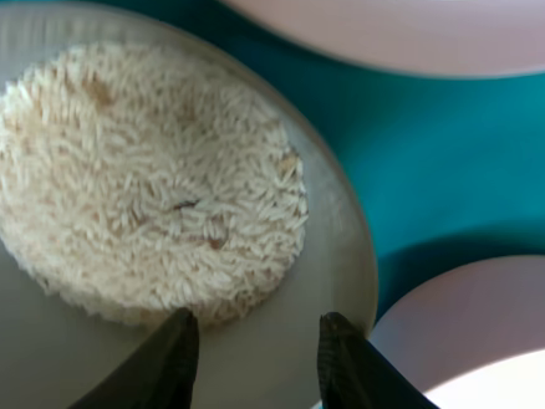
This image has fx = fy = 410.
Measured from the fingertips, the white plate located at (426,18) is 82 millimeters away.
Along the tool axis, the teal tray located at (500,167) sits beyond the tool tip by 39 millimeters.
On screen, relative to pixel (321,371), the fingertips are higher.
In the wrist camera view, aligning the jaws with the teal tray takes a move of 72 millimeters right and 25 millimeters up.
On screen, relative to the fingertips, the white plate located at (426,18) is higher.
